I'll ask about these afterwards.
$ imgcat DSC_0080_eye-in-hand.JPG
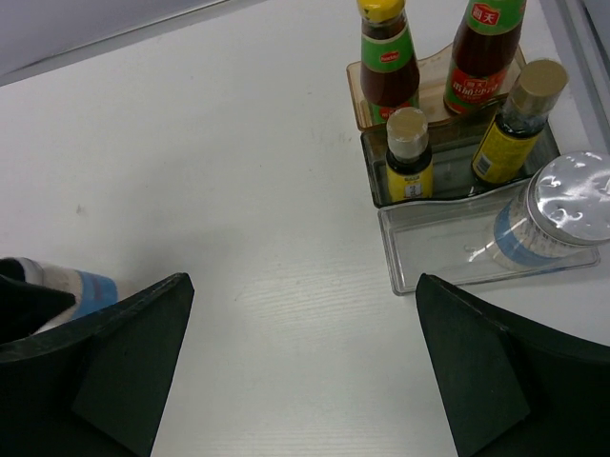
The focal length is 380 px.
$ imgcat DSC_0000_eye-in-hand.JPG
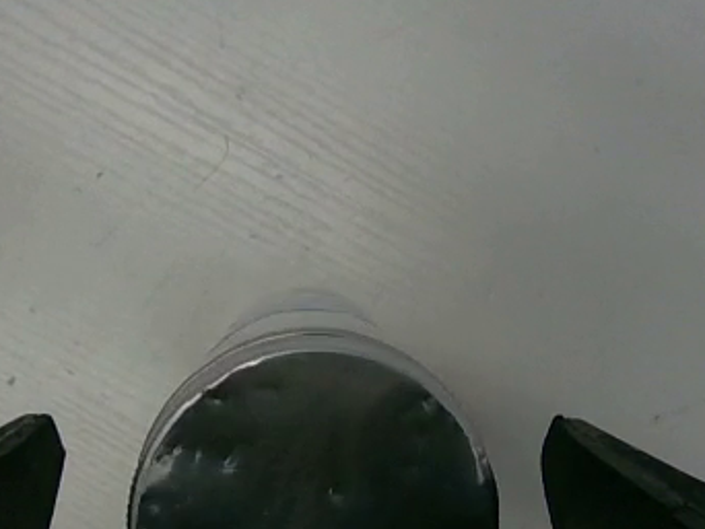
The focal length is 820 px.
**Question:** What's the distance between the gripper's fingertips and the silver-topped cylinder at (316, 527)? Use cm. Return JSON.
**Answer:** {"result_cm": 3.2}

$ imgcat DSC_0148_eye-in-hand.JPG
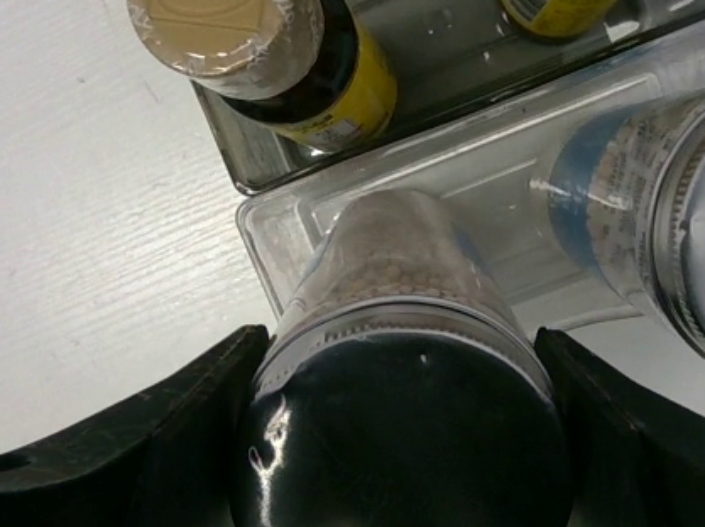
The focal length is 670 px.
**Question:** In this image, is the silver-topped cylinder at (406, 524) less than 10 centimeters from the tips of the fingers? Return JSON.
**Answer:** {"result": true}

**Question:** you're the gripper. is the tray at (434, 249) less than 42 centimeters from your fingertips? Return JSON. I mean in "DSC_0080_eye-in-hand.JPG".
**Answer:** {"result": true}

